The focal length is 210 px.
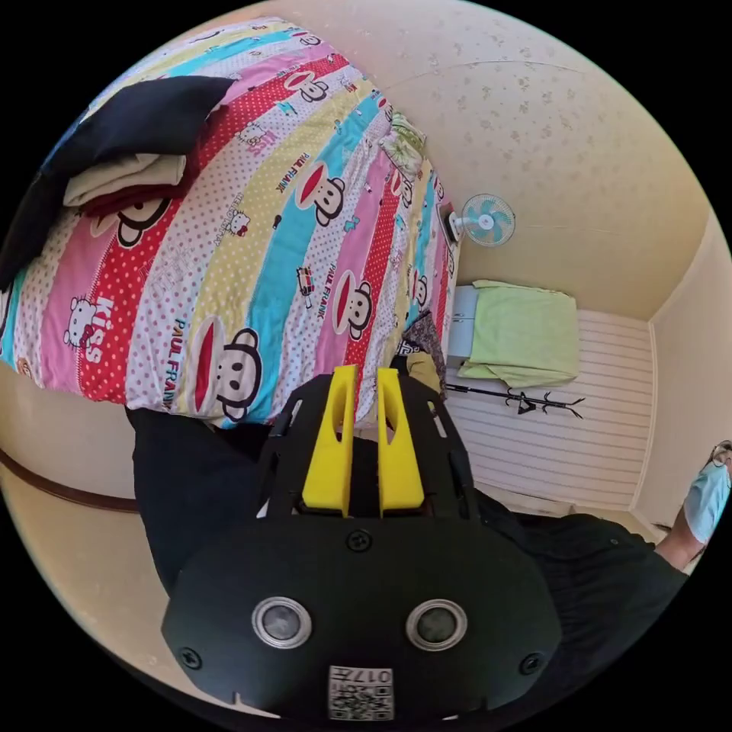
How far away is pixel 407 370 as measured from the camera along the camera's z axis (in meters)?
0.85

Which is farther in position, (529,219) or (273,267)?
(529,219)

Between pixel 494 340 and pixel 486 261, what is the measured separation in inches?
31.03

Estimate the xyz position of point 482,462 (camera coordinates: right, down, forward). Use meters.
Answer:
(1.307, 1.043, 2.187)

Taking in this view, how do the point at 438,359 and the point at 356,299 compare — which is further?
the point at 438,359

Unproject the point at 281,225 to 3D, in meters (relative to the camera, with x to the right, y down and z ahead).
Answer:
(-0.215, -0.357, 0.421)

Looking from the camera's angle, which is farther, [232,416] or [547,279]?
[547,279]

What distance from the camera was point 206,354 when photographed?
13.68 inches

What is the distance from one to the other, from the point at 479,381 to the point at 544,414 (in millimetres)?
848

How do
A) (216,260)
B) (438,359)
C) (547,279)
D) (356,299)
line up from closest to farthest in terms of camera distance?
1. (216,260)
2. (356,299)
3. (438,359)
4. (547,279)

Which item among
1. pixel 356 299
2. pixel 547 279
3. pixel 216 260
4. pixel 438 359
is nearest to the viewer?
pixel 216 260

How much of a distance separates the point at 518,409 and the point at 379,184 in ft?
7.56

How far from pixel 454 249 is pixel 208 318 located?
1556 millimetres

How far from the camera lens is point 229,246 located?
34.0 centimetres

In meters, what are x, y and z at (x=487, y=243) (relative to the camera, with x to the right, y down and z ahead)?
(0.799, -0.883, 1.179)

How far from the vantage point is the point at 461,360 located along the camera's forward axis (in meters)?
2.21

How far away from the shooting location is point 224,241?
32.7 centimetres

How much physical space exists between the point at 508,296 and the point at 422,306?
1530 millimetres

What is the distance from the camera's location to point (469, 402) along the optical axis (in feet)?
7.62

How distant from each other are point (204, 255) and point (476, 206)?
4.962 feet

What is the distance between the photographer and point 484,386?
2184mm

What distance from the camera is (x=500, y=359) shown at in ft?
6.25

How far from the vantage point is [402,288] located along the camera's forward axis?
0.88 meters
